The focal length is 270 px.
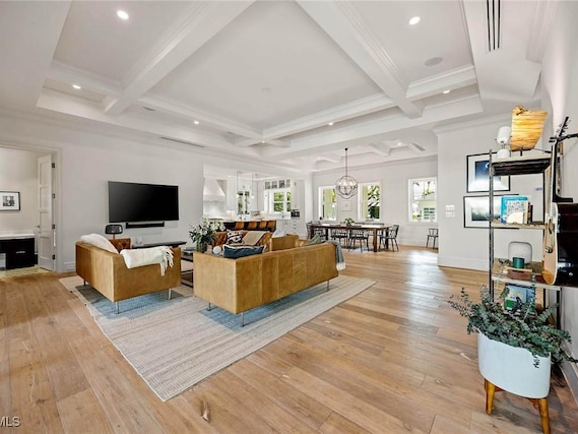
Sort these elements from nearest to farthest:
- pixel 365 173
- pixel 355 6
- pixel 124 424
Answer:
1. pixel 124 424
2. pixel 355 6
3. pixel 365 173

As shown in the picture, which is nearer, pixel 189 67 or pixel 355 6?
pixel 355 6

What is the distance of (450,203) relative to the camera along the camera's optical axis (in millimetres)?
6012

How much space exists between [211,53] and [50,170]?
14.1 feet

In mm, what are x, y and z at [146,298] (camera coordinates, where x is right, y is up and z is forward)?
(-2025, -1150, 3680)

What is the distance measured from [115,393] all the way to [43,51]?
11.8 feet

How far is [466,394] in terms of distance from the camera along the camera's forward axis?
1.90 m

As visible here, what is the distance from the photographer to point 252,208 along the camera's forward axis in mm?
12694

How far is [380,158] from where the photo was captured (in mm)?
9530

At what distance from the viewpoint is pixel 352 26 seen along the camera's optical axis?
281 centimetres

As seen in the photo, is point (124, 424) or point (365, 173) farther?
point (365, 173)

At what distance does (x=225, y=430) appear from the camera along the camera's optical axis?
1529 millimetres

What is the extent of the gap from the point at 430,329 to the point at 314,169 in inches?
359

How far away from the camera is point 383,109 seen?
535 cm

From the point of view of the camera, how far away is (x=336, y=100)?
5.05 meters

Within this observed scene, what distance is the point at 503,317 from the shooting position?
1705 millimetres

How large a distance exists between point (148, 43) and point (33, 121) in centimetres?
349

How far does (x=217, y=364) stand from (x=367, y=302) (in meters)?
2.26

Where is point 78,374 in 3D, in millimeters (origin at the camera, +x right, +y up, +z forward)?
(-1623, -1211, 1971)

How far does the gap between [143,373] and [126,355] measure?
1.25 feet

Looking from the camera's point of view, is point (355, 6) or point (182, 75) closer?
point (355, 6)

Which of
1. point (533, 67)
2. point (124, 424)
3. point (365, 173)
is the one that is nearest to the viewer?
point (124, 424)

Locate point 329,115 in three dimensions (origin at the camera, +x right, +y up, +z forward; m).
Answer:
(0.82, 2.11, 5.60)
